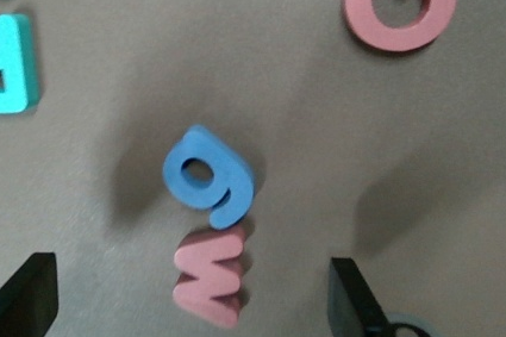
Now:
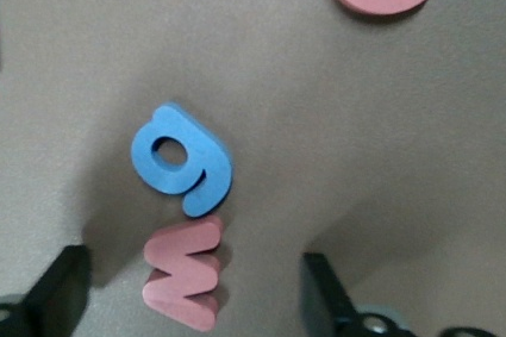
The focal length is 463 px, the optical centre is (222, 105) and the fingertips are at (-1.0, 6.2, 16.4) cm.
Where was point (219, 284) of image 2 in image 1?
[241, 287]
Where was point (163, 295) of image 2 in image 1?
[191, 297]
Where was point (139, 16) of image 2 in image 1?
[170, 46]
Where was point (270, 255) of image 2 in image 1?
[289, 261]
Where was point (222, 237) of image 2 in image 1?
[244, 246]
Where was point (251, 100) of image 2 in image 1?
[272, 124]
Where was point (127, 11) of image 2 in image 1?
[159, 41]
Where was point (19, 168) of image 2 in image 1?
[61, 181]
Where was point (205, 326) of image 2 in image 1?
[228, 324]
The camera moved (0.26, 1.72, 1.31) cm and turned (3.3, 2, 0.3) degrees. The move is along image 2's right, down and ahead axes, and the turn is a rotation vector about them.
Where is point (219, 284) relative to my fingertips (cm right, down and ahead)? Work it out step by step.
Match in image 1: (241, 287)
Lens distortion: small
Without the rotation = (241, 287) rotated by (-3.3, -2, -0.3) degrees = (226, 318)
Disparity in y = 318 - 284 = 34 px
Pixels from centre = 318 - 105 = 213 px
Depth = (focal length * move down - pixels from centre * move ahead) / disparity = (463 * 1.72 - 213 * 1.31) / 34 = (796.36 - 279.03) / 34 = 517.33 / 34 = 15.2 cm
Right of the camera = (x - centre x) * depth / focal length = (219 - 222) * 15.2 / 463 = -0.1 cm
Down from the camera = (y - centre y) * depth / focal length = (284 - 105) * 15.2 / 463 = 5.9 cm
From the fingertips = (right, down, depth) - fingertips = (-0.1, 5.9, 15.2) - (-1.0, 6.2, 16.4) = (0.9, -0.3, -1.2) cm
If I closed now, would that point be between the fingertips? yes
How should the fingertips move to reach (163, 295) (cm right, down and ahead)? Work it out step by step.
Match in image 1: (191, 297)
Lens distortion: small
Without the rotation = (191, 297) rotated by (-3.3, -2, -0.3) degrees = (175, 330)
Disparity in y = 330 - 295 = 35 px
Pixels from centre = 330 - 105 = 225 px
Depth = (focal length * move down - pixels from centre * move ahead) / disparity = (463 * 1.72 - 225 * 1.31) / 35 = (796.36 - 294.75) / 35 = 501.61 / 35 = 14.3 cm
Right of the camera = (x - centre x) * depth / focal length = (163 - 222) * 14.3 / 463 = -1.8 cm
Down from the camera = (y - centre y) * depth / focal length = (295 - 105) * 14.3 / 463 = 5.9 cm
From the fingertips = (right, down, depth) - fingertips = (-1.8, 5.9, 14.3) - (-1.0, 6.2, 16.4) = (-0.8, -0.3, -2.1) cm
If I closed now, would that point be between the fingertips? yes
